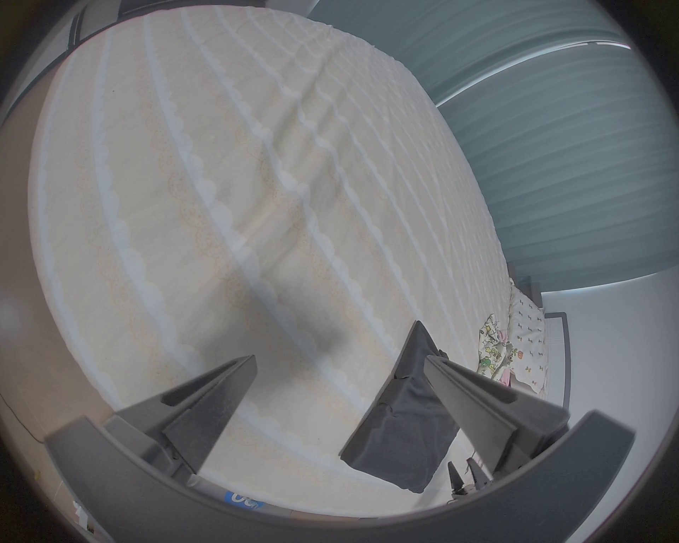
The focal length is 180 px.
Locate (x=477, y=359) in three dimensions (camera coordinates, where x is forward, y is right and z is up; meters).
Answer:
(0.433, 0.411, -0.260)

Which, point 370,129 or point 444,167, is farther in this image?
point 444,167

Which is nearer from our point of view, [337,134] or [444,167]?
[337,134]

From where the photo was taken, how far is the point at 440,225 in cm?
36.2

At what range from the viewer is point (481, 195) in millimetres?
869

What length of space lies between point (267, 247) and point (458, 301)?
408 millimetres

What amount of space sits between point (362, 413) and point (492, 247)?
99.1 cm

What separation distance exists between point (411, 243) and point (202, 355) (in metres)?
0.297

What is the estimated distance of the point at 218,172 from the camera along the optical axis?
0.130m

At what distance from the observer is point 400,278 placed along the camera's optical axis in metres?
0.252

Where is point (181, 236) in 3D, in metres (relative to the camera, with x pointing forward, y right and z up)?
(0.109, -0.117, 0.026)

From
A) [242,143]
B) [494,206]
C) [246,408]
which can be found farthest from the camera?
[494,206]

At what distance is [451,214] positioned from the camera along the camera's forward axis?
0.422 m

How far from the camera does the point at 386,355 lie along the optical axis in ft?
0.706

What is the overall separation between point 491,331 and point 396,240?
52.0 cm

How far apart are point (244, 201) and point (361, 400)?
236mm

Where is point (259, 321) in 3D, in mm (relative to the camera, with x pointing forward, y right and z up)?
(136, -63, -39)

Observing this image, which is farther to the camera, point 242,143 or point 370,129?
point 370,129

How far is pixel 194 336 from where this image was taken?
106 millimetres

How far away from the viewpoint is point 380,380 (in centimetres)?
20.4

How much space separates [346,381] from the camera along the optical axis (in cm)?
17.6

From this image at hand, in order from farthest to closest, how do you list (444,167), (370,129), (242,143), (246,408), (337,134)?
1. (444,167)
2. (370,129)
3. (337,134)
4. (242,143)
5. (246,408)

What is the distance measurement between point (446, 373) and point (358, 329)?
13.0cm
